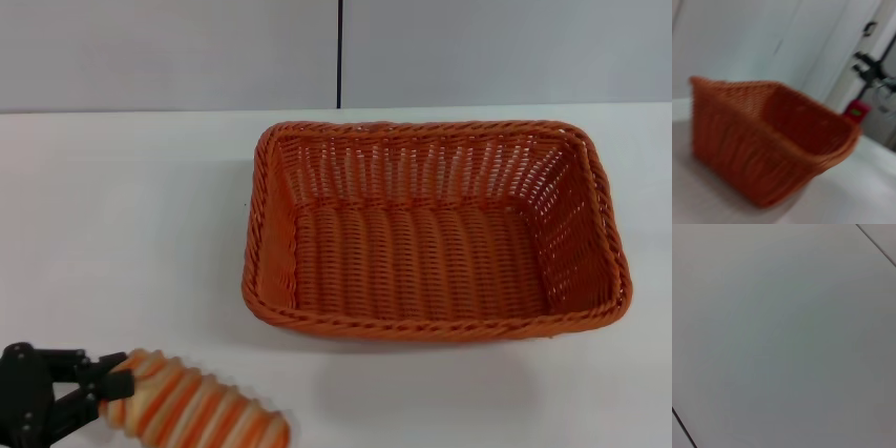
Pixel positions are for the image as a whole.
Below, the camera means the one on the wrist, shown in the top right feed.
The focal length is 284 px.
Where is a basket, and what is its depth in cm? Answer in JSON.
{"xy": [765, 140], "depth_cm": 30.5}
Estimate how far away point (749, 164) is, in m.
0.335
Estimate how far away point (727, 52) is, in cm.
62.7
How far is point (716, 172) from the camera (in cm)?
38.3
